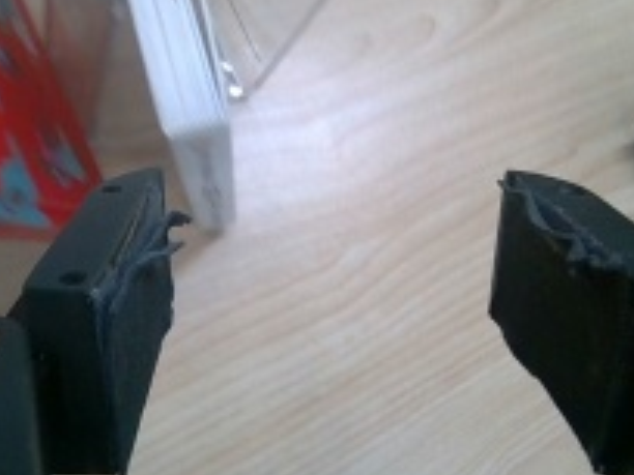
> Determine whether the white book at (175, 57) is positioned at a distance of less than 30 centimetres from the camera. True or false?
True
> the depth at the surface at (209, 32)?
In camera coordinates, the surface at (209, 32) has a depth of 15.9 centimetres.
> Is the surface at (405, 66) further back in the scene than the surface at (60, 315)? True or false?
True
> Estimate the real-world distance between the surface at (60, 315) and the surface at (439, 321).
Going straight from the surface at (60, 315) to the surface at (439, 321) covers 26.5 centimetres.
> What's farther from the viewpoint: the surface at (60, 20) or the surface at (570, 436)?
Of the surface at (60, 20) and the surface at (570, 436), the one with the larger depth is the surface at (570, 436).
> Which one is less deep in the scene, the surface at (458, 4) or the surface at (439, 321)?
Depth-wise, of the surface at (458, 4) and the surface at (439, 321), the nearer is the surface at (439, 321).
